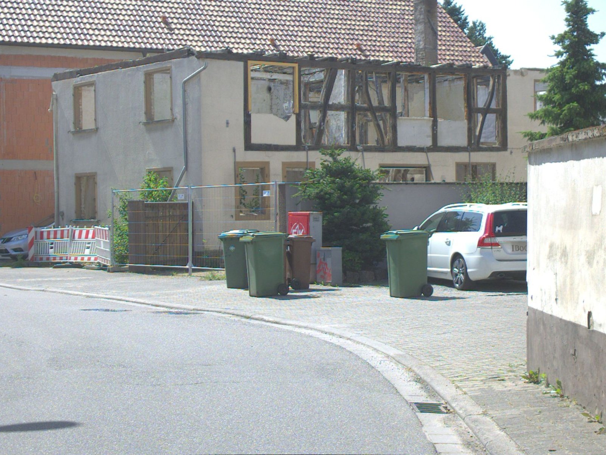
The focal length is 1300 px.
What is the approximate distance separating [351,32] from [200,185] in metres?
21.5

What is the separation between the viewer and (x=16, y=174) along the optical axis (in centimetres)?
4177

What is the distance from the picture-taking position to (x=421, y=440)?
873 cm

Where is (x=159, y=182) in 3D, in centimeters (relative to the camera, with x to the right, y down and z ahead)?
(-364, -113, 3281)

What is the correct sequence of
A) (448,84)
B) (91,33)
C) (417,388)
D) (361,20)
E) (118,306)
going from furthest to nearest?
1. (361,20)
2. (91,33)
3. (448,84)
4. (118,306)
5. (417,388)

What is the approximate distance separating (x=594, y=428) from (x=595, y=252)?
1.20 meters

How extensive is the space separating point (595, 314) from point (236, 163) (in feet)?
77.6

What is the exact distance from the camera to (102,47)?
4283cm

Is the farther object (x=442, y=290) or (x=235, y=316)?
(x=442, y=290)

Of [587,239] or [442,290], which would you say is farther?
[442,290]

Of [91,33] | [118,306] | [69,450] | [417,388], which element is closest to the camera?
[69,450]

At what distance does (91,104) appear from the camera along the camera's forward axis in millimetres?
37284

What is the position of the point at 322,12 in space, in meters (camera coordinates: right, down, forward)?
(0.73, -8.11, 49.34)

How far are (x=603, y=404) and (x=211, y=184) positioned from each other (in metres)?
23.6

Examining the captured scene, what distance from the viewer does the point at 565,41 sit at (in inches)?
1109

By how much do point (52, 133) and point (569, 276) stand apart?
34.3 metres

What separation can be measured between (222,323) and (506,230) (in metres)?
6.26

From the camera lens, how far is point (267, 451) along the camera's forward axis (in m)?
8.25

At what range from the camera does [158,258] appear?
103 feet

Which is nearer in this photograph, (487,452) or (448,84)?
(487,452)

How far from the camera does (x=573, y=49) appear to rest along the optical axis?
92.8 ft

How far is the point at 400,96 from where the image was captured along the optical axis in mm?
35307

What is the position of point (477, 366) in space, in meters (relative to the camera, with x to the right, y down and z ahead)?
(1.64, 1.30, 12.26)
